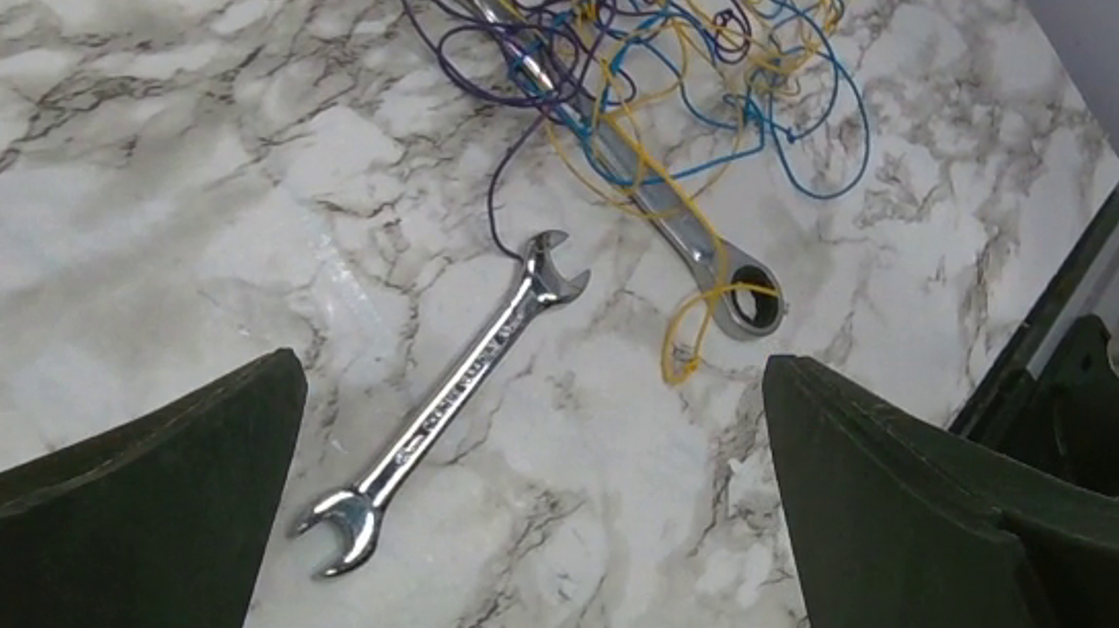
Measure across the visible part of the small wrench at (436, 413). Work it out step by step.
Physical size ≈ 12.2 cm
Endpoints: (338, 532), (556, 270)
Size in the image = √((556 - 338)² + (532 - 270)²) = 341 px
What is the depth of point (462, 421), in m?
0.278
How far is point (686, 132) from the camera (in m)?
0.378
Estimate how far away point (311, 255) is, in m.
0.267
